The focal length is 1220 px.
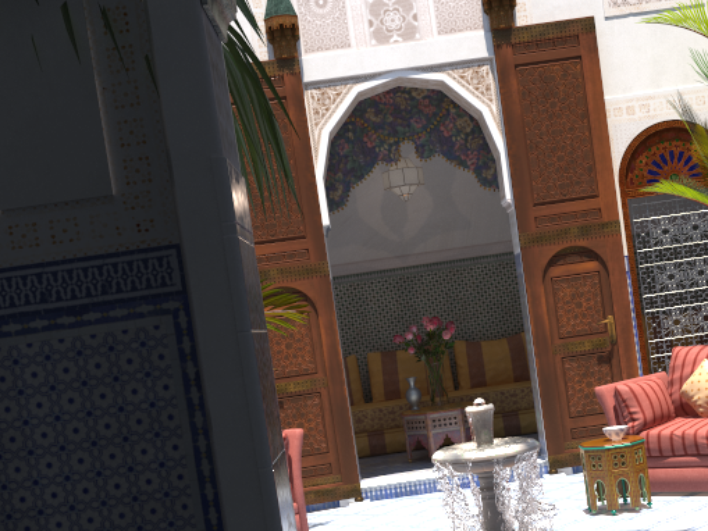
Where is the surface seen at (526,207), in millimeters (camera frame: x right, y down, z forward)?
(968, -317, 6886)

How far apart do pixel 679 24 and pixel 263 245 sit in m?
2.49

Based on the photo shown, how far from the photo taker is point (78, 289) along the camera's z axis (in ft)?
7.64

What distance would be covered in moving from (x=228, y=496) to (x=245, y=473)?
0.05 m

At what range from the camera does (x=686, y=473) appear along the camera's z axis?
560cm

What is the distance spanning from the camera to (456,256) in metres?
9.26

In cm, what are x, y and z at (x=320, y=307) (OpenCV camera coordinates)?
(-19, 24, 687)

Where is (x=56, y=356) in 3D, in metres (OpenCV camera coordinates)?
(-0.56, 0.17, 2.32)

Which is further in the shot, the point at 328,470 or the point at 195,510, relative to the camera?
the point at 328,470

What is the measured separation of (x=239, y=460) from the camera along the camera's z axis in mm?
2024

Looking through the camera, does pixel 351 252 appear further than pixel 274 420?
Yes

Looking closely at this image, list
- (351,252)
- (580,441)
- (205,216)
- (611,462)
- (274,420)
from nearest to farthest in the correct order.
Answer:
(205,216), (274,420), (611,462), (580,441), (351,252)

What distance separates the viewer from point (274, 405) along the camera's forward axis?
88.4 inches

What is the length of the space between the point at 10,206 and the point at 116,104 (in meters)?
0.27

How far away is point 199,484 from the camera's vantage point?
231 centimetres

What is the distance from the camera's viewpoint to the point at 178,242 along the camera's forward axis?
2.33 meters

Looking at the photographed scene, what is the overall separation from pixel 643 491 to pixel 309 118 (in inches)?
112

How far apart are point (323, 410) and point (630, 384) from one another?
72.0 inches

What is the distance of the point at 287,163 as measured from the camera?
9.06 feet

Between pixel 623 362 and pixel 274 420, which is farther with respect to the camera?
pixel 623 362

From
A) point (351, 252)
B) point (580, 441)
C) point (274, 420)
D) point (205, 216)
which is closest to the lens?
point (205, 216)

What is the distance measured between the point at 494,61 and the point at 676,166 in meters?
1.19

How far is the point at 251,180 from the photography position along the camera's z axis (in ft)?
22.6
